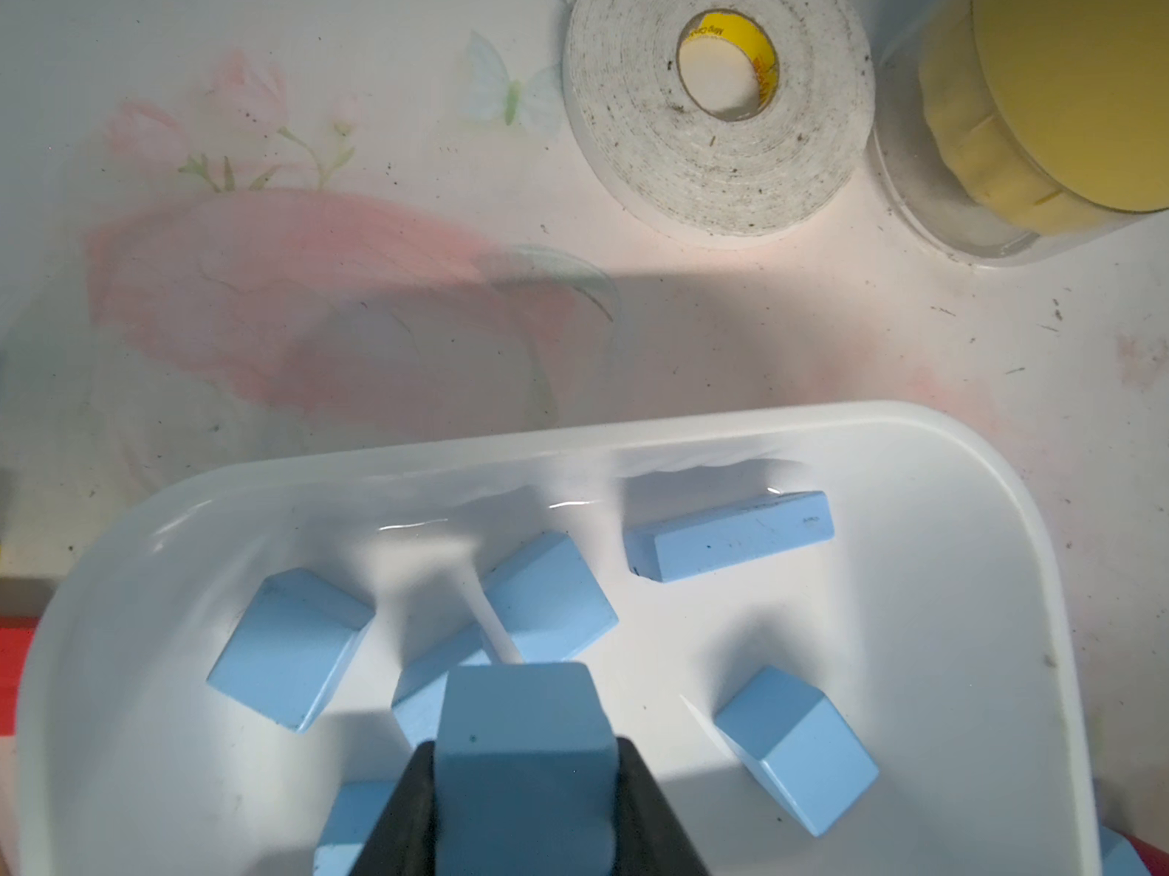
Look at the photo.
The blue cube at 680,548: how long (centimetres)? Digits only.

6.5

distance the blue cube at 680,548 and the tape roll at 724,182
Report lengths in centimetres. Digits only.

12.9

